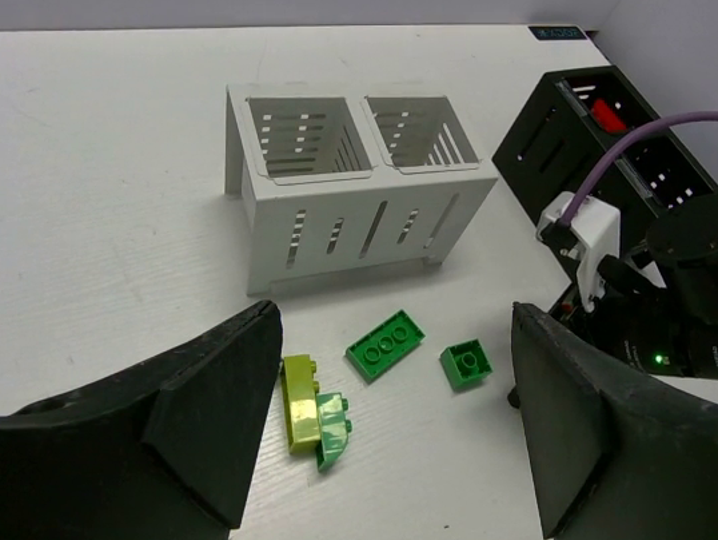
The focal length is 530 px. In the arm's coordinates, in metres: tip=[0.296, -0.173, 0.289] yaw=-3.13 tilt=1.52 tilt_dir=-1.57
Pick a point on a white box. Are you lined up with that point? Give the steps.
White box: at (352, 177)
Going straight down, the gripper lands at: (279, 503)
Gap right in the image ≈ 0.005 m
Gap up in the image ≈ 0.186 m
Image right, in the arm's axes = (cos(yaw), sin(yaw)) = (cos(-3.13), sin(-3.13)) = (-1.000, -0.012)
Image up, in the arm's axes = (-sin(yaw), cos(yaw)) = (0.012, -1.000)
Move = gap right × image right + gap up × image up = 0.005 × (-1.000, -0.012) + 0.186 × (0.012, -1.000) = (-0.003, -0.186) m
Target = tip + move = (0.296, -0.173) + (-0.003, -0.186) = (0.293, -0.359) m
Length of the move = √((-0.003)² + (-0.186)²) = 0.186 m
Lined up (within 0.02 m)? 0.186 ≥ 0.02, so no
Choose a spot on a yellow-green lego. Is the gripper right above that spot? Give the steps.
Yellow-green lego: at (299, 389)
Going straight down, the gripper lands at: (279, 503)
Gap right in the image ≈ 0.000 m
Gap up in the image ≈ 0.070 m
Image right, in the arm's axes = (cos(yaw), sin(yaw)) = (cos(-3.13), sin(-3.13)) = (-1.000, -0.012)
Image up, in the arm's axes = (-sin(yaw), cos(yaw)) = (0.012, -1.000)
Move = gap right × image right + gap up × image up = 0.000 × (-1.000, -0.012) + 0.070 × (0.012, -1.000) = (0.001, -0.070) m
Target = tip + move = (0.296, -0.173) + (0.001, -0.070) = (0.297, -0.243) m
Length of the move = √(0.001² + (-0.070)²) = 0.070 m
Lined up (within 0.02 m)? 0.070 ≥ 0.02, so no
